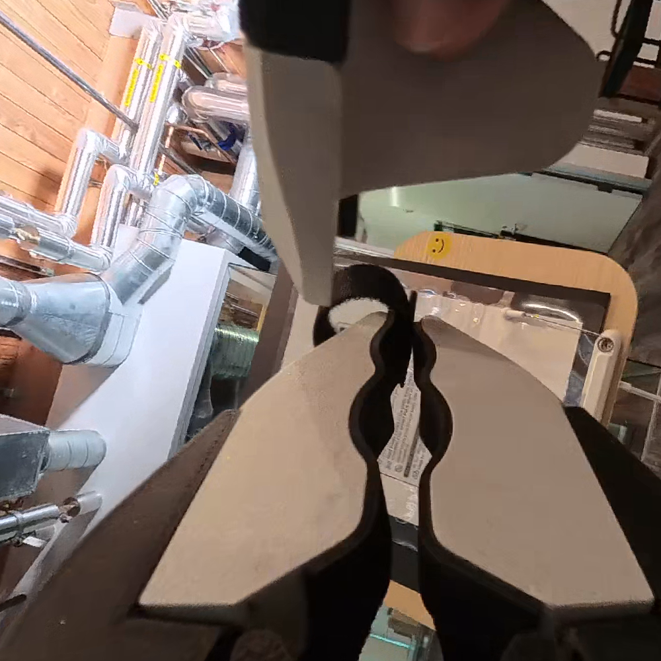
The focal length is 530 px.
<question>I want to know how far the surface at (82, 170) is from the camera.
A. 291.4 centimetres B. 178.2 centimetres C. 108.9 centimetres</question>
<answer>A</answer>
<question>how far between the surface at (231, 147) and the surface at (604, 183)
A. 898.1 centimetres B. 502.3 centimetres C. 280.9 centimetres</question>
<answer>C</answer>
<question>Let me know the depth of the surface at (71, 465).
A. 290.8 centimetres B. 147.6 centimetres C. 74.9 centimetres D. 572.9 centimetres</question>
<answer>A</answer>
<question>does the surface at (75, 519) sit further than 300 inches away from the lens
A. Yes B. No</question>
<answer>B</answer>
